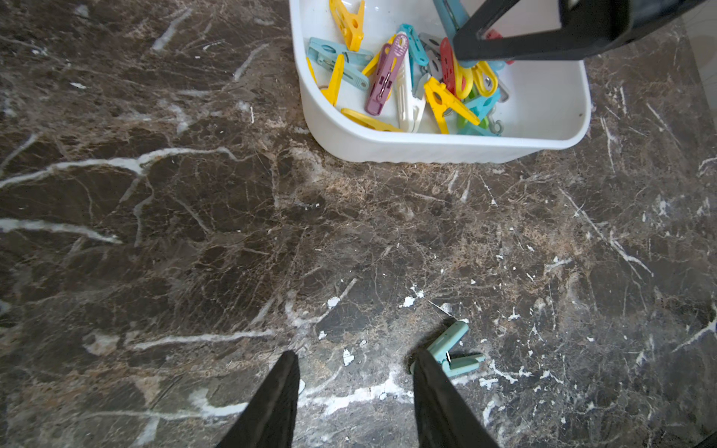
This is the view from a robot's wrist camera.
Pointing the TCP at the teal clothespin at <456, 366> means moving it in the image down.
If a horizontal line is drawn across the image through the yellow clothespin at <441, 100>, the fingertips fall below it.
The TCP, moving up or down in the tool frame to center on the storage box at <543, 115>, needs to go 7 cm up.
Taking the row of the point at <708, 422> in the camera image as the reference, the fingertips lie above it.
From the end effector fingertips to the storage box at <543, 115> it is 27 cm.
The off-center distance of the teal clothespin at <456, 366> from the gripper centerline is 8 cm to the right.
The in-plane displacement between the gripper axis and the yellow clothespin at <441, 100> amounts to 7 cm to the right and 8 cm up.
